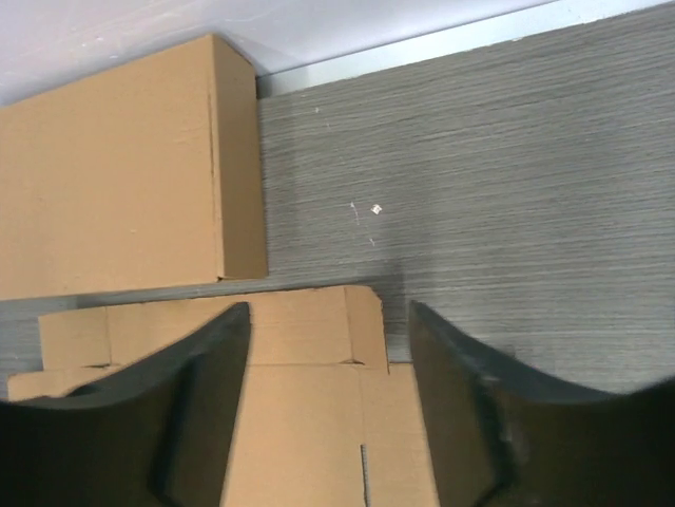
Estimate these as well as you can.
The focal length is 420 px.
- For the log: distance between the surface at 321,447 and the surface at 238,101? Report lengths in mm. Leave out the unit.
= 275
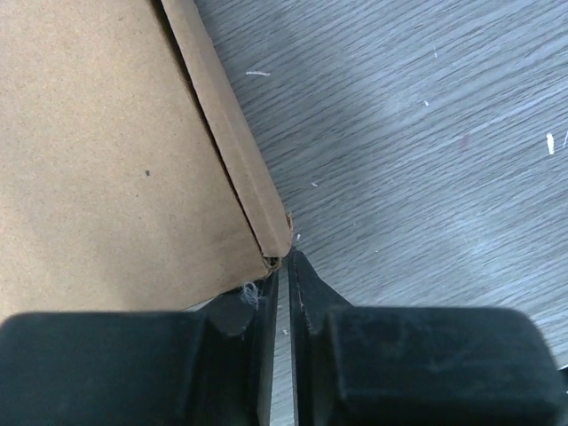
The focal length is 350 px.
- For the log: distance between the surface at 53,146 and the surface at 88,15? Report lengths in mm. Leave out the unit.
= 42
